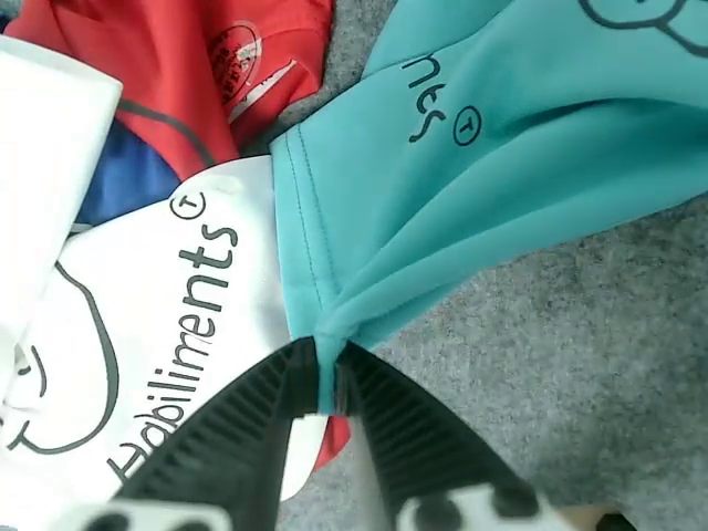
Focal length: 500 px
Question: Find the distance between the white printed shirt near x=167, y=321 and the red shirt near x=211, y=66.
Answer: 9.8 cm.

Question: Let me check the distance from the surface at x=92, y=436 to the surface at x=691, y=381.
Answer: 25.4 cm.

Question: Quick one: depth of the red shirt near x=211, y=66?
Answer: 19.3 cm.

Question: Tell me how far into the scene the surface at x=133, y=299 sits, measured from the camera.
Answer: 17.1 cm.

